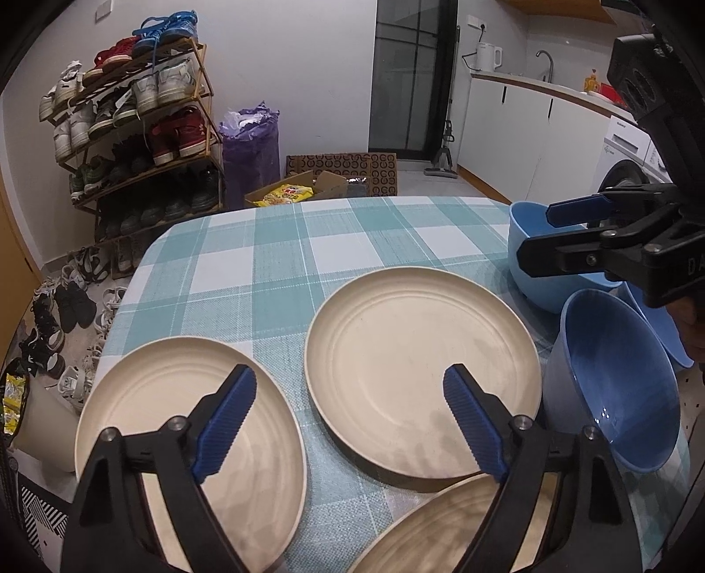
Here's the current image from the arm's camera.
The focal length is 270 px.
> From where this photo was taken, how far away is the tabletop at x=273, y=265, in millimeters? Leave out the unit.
305
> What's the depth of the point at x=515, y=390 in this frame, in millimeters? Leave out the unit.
186
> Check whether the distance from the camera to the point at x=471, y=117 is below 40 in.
No
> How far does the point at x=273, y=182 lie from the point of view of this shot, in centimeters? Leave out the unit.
92.3
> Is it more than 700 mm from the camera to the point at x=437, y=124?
Yes
